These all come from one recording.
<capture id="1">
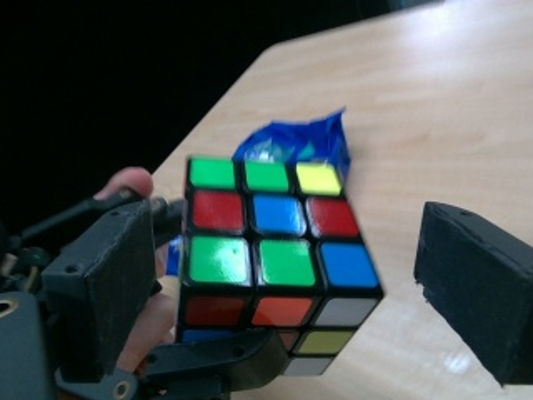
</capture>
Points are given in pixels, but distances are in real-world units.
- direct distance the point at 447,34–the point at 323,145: 211 mm
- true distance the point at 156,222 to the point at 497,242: 124 mm
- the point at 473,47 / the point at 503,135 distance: 141 mm
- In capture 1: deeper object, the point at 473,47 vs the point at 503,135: the point at 473,47
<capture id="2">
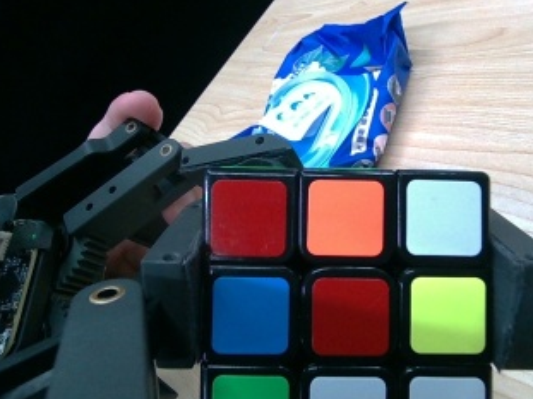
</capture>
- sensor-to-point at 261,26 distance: 534 mm
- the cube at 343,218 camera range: 77 mm
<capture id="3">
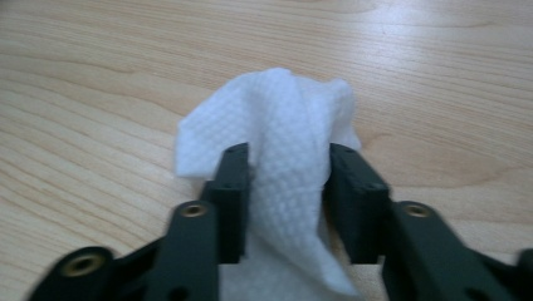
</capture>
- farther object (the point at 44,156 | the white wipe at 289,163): the point at 44,156
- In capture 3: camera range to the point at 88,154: 126 mm
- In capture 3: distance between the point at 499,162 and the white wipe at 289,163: 98 mm
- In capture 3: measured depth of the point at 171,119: 134 mm
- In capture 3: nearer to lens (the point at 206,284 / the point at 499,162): the point at 206,284
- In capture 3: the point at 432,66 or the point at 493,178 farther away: the point at 432,66
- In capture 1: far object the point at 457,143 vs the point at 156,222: the point at 457,143
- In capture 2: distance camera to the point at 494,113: 216 mm
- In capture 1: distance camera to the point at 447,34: 399 mm
